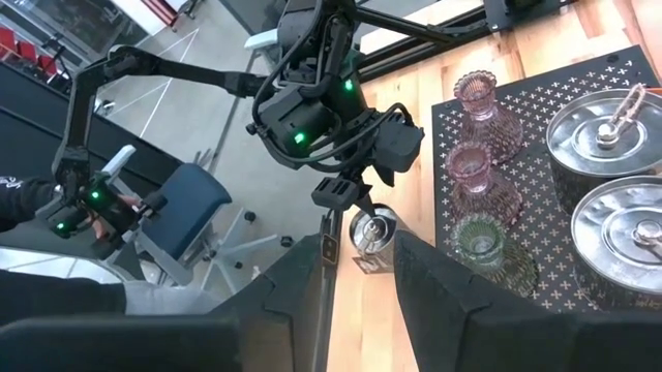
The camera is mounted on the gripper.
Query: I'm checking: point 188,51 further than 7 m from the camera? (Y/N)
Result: N
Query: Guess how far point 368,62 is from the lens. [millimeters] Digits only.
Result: 793
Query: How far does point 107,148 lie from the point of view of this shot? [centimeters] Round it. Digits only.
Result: 206
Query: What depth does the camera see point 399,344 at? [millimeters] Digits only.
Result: 459
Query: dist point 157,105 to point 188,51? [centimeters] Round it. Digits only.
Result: 81
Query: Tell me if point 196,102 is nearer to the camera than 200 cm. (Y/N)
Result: N
